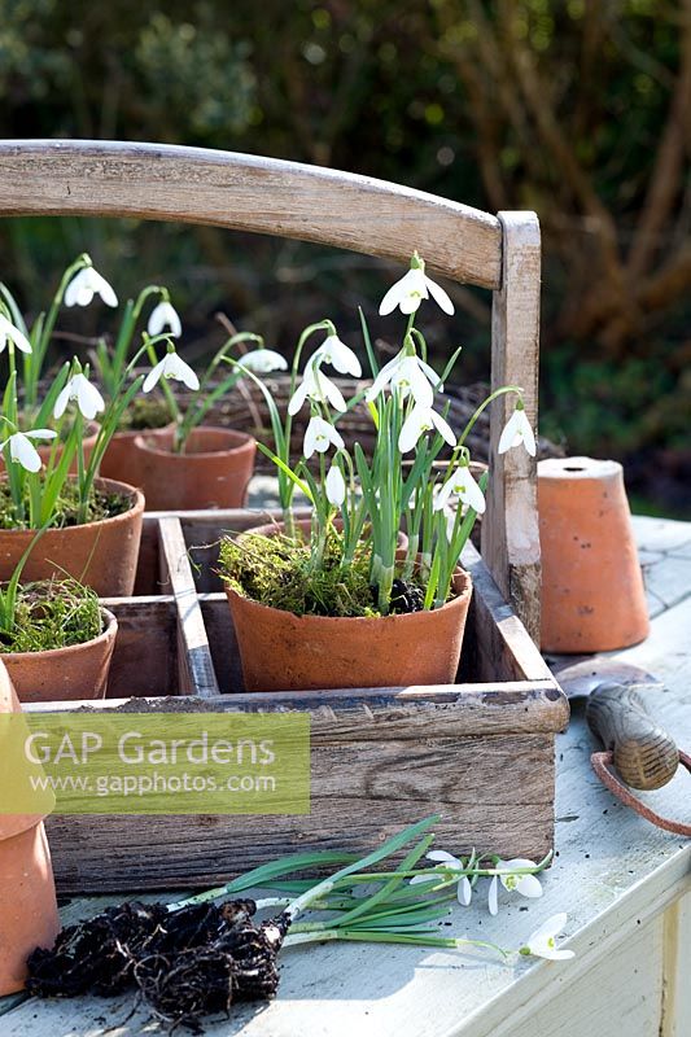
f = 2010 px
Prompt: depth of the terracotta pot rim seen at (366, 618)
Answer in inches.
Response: 33.9 in

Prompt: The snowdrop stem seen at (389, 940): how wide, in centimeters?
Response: 0.4 cm

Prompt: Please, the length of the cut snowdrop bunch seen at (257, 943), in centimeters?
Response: 21.0 cm

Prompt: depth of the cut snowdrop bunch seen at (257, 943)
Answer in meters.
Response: 0.779 m

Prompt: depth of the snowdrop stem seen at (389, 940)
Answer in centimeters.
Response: 81.8 cm

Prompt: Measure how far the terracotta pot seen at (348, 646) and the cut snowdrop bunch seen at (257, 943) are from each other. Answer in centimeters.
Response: 14.3 cm

